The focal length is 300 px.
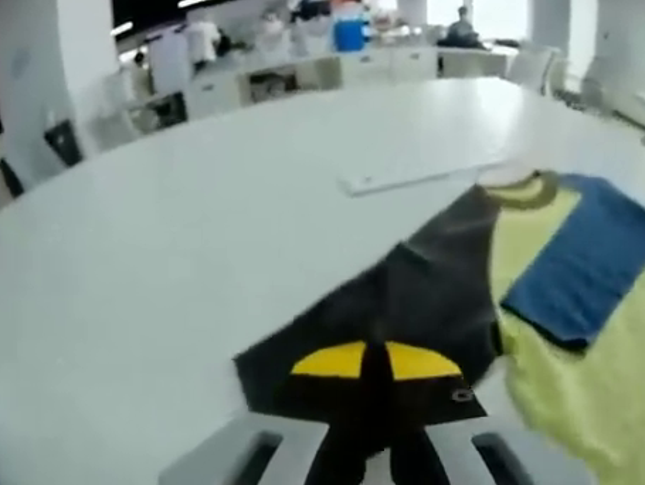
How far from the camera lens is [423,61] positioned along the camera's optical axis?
1.965 meters

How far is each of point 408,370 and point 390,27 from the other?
5.778 m

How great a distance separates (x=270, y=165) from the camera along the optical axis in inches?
18.27

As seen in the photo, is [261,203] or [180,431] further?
[261,203]

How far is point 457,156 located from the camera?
1.324 ft

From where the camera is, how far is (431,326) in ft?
0.671

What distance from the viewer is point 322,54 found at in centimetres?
186.7

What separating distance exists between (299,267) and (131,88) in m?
2.290

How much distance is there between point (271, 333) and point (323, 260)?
89mm

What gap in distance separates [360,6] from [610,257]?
617.8cm

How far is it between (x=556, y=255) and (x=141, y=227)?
1.686 feet

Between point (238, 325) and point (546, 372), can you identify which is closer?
point (546, 372)

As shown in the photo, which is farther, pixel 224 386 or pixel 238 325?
pixel 238 325

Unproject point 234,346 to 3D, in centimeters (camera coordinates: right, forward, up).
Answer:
(-7.1, 22.2, -8.2)

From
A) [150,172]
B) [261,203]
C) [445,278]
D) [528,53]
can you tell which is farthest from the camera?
[528,53]

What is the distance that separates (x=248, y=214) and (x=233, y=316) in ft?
0.497

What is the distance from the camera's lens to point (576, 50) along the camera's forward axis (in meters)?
2.154

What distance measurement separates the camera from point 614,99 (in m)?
2.294

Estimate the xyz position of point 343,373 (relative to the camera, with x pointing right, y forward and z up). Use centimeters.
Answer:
(0.6, 9.1, -4.3)

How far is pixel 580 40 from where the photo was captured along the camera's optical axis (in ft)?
6.745

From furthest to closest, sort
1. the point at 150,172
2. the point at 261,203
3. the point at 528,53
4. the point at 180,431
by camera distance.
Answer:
the point at 528,53
the point at 150,172
the point at 261,203
the point at 180,431

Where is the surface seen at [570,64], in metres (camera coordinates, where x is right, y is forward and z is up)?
(3.067, 2.321, 2.252)

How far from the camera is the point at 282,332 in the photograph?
0.226m
